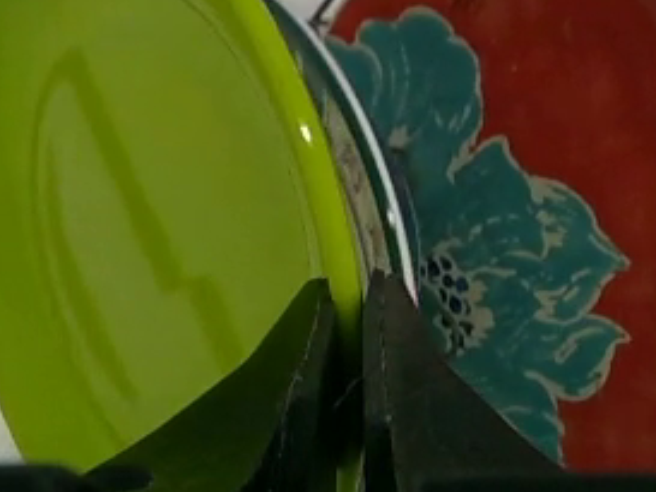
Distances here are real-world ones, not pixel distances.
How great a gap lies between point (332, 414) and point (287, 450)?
3.3 cm

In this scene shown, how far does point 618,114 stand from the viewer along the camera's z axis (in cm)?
28.9

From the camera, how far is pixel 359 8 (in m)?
0.357

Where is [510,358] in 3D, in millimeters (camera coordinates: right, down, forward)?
(66, 40, 341)

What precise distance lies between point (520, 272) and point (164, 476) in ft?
0.879

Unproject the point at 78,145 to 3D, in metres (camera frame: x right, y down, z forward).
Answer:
(-0.054, -0.022, 0.211)

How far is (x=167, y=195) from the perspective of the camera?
7.59 inches

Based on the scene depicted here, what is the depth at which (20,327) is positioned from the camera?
0.233 m

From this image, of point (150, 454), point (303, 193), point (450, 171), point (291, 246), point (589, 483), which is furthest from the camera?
point (450, 171)

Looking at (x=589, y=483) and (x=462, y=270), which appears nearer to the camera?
(x=589, y=483)

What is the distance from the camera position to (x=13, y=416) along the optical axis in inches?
9.06

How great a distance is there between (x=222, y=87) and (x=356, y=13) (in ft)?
0.653

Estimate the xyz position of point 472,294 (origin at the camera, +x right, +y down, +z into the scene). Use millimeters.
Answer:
(54, 17, 351)

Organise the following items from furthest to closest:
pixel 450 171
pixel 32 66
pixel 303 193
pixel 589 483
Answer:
1. pixel 450 171
2. pixel 32 66
3. pixel 303 193
4. pixel 589 483

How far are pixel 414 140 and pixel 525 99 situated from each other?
5.6cm

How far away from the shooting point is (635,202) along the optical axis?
29.1 cm

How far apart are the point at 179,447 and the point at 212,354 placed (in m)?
0.109

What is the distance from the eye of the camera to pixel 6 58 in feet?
0.701

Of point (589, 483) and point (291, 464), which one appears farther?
point (291, 464)

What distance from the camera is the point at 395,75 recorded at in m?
0.361

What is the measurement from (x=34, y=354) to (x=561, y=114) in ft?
0.589

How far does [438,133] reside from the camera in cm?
35.4
